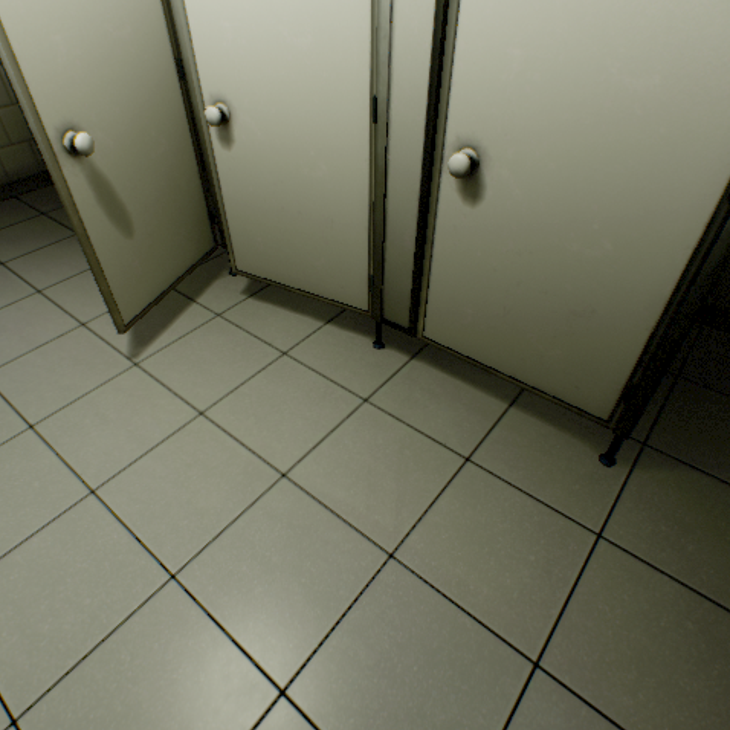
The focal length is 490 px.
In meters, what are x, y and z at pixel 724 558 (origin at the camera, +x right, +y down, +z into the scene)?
(1.16, 0.63, 1.63)

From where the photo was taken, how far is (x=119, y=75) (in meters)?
1.87

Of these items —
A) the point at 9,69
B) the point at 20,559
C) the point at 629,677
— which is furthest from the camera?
the point at 20,559

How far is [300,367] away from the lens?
7.51ft

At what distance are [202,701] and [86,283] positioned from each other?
7.81 ft

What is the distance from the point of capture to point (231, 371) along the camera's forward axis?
226 centimetres

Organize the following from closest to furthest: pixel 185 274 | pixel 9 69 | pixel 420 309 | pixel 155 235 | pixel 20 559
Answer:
1. pixel 9 69
2. pixel 20 559
3. pixel 420 309
4. pixel 155 235
5. pixel 185 274

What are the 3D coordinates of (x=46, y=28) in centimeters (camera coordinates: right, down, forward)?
(-104, -110, 155)

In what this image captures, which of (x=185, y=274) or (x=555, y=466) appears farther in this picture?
(x=185, y=274)

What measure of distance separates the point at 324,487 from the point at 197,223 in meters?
1.59

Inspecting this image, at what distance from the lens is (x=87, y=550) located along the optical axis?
1612 millimetres

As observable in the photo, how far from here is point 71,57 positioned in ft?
5.43

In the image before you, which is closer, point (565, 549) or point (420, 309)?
point (565, 549)

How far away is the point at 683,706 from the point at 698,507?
2.23ft

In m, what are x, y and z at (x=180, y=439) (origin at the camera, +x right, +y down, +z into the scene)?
(-0.75, 0.30, 1.97)

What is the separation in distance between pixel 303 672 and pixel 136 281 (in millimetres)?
1734

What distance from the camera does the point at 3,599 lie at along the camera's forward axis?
4.89 feet

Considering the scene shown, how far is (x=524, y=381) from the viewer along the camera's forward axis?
1.93 meters

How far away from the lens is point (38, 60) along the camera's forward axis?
1.55 metres

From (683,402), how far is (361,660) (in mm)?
1704

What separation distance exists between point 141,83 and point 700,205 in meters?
2.05

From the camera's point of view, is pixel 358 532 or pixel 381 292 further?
pixel 381 292

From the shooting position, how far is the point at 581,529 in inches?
66.9
